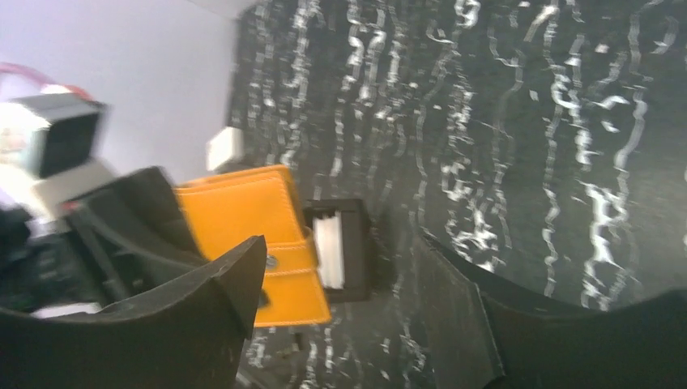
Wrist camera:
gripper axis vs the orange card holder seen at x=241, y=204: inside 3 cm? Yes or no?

No.

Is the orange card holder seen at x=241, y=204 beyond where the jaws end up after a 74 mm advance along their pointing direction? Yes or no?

No.

